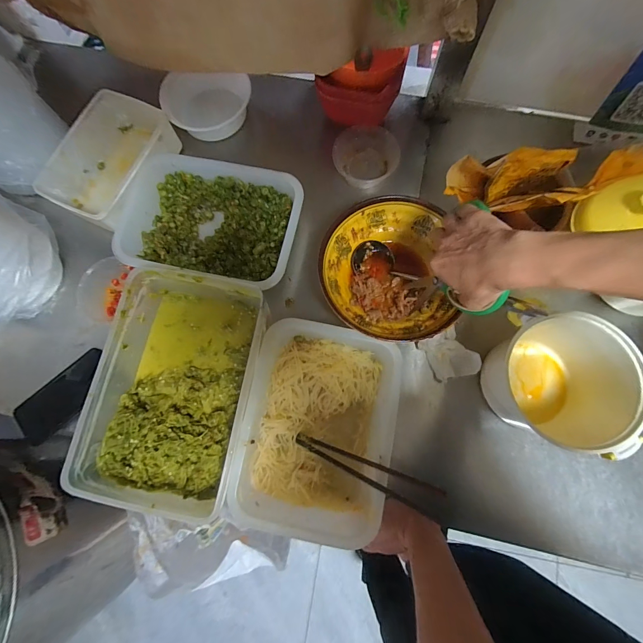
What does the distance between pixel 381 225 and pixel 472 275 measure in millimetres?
233

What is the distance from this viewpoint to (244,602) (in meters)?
1.108

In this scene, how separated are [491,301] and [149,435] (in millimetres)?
492

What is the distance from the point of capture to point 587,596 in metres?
1.075

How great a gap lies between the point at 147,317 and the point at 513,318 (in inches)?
21.62

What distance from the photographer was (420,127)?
665 mm

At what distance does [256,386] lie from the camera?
465 millimetres

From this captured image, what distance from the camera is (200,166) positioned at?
57.9 cm

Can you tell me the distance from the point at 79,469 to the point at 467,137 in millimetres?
883

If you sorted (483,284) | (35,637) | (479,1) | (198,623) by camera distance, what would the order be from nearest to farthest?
(483,284)
(479,1)
(35,637)
(198,623)

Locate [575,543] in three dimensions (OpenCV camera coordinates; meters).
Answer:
(0.367, 0.321, 0.469)

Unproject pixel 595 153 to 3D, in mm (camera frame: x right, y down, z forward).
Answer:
(512, -313, 606)

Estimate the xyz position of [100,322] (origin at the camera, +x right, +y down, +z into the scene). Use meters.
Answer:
(-0.382, 0.001, 0.562)

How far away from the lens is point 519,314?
1.397 feet

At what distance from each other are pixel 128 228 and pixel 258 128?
33.8 cm

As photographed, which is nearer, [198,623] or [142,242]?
[142,242]

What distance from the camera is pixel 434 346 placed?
1.698 ft

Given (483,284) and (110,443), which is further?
(110,443)

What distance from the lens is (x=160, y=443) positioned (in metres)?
0.465

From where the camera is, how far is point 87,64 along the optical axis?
73.3 cm

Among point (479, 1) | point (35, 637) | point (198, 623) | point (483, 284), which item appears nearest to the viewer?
point (483, 284)

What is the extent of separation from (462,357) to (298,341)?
0.260 m
